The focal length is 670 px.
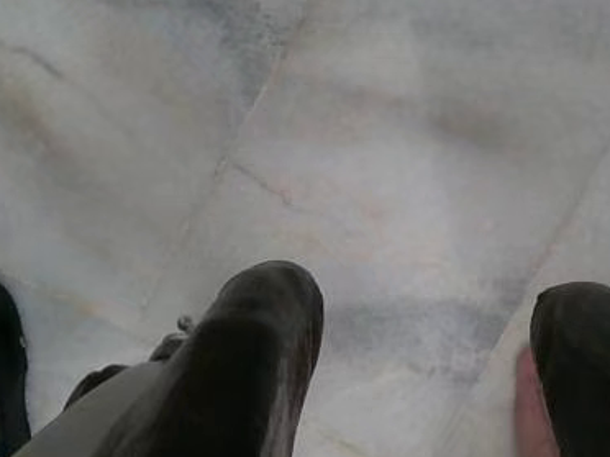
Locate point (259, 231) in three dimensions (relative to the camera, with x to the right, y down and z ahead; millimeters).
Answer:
(-43, 4, 651)

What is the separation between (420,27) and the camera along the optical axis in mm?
649

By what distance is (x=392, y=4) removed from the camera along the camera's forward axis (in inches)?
25.62

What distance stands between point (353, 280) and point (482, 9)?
30.1cm

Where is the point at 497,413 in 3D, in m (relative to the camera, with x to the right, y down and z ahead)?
(0.194, 0.187, 0.633)

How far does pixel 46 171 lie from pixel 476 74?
17.07 inches

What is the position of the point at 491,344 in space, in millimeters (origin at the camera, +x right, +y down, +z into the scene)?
(187, 117, 635)

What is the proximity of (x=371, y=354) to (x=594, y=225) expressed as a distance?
0.854 ft

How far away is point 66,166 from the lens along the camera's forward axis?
26.17 inches

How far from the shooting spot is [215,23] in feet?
2.164

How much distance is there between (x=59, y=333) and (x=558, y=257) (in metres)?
0.500

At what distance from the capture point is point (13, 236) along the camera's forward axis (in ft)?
2.186

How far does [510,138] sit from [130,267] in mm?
398

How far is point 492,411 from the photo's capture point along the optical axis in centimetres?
63.3

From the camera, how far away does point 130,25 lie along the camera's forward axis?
665 millimetres

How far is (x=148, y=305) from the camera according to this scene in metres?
0.655

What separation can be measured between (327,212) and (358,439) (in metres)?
0.230

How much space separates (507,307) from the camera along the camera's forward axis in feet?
2.085
